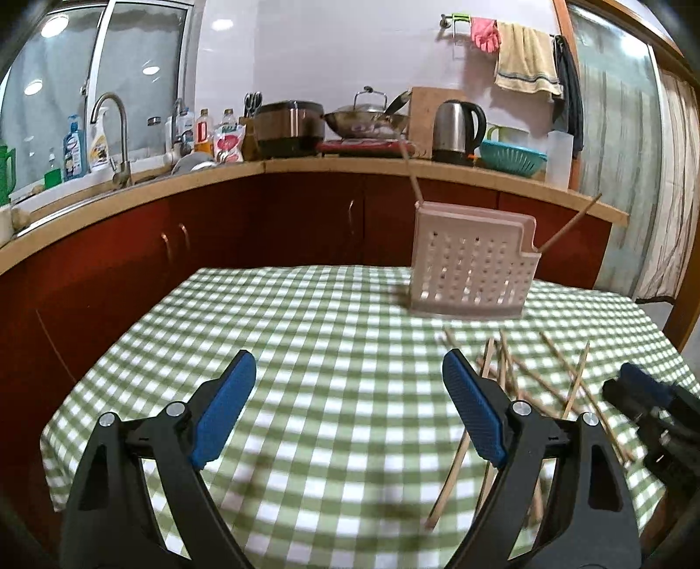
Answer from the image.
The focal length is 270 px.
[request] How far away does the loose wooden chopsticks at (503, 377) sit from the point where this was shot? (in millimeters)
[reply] roughly 245 millimeters
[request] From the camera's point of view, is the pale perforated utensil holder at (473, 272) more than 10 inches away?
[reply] yes
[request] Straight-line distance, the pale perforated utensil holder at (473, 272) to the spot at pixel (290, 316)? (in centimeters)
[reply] roughly 25.1 centimeters
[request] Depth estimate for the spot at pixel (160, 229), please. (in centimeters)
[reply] roughly 51.7 centimeters
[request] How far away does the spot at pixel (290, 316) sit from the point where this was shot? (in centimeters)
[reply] roughly 36.3 centimeters
